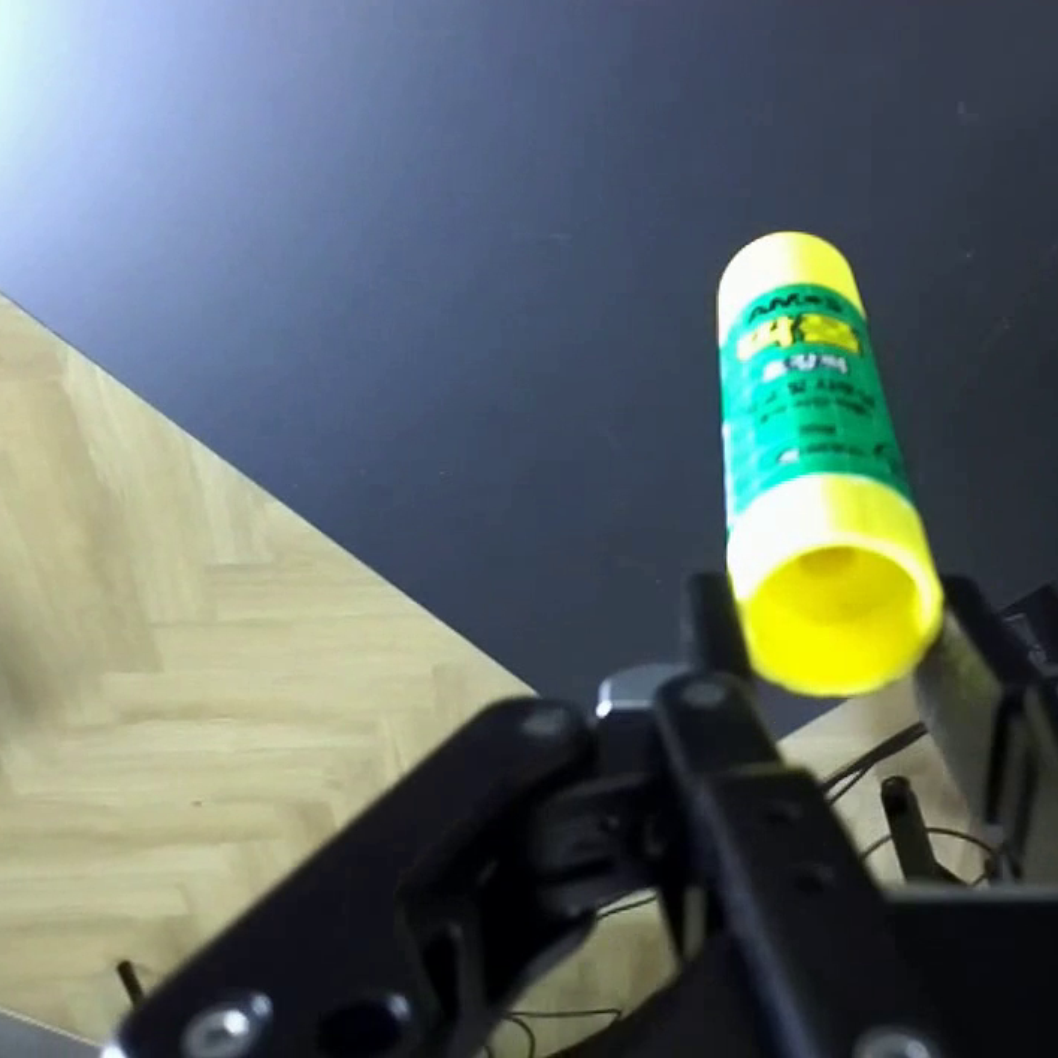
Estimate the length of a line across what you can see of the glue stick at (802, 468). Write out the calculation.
Physical size ~ 2.7 cm
Edge pixels: (724, 490), (896, 442)
Apparent size = sqrt((896 - 724)**2 + (490 - 442)**2) = 179 px
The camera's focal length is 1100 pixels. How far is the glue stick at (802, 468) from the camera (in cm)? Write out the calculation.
Distance from the camera = focal length * physical size / apparent size = 1100 * 2.7 / 179 = 16.6 cm
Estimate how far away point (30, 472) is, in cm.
126.4
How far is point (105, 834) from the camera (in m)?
1.648
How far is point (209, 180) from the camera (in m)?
0.364
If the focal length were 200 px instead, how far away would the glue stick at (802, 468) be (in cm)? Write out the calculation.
Distance from the camera = focal length * physical size / apparent size = 200 * 2.7 / 179 = 3.0 cm
